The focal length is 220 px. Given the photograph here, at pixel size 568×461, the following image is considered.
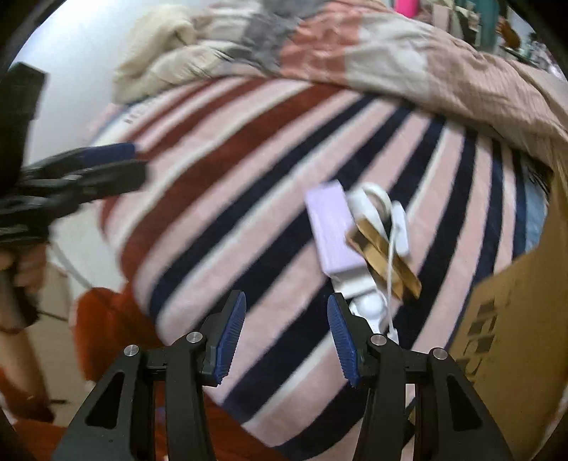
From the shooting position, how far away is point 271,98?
33.7 centimetres

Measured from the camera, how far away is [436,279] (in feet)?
0.570

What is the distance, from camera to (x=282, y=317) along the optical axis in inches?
7.13

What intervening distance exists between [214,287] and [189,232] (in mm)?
72

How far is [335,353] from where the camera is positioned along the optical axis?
0.162 meters

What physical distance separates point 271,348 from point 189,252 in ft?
0.421

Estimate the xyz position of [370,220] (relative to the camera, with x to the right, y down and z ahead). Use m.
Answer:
(0.075, -0.018, 0.176)

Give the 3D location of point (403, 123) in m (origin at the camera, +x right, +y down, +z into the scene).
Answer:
(0.195, -0.192, 0.279)

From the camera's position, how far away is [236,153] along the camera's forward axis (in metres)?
0.275

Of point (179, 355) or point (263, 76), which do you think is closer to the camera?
point (179, 355)

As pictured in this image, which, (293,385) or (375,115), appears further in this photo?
(375,115)

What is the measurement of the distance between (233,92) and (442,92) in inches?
16.03

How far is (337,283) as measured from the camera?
0.594ft

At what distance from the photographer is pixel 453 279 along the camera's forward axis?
0.170m

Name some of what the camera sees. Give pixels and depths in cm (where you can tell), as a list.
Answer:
- blanket [212, 220]: 23.0 cm
- cardboard box [514, 319]

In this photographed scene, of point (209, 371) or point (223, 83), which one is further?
point (223, 83)

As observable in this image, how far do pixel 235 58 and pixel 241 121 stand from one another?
11.32 inches

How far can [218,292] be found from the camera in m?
0.196
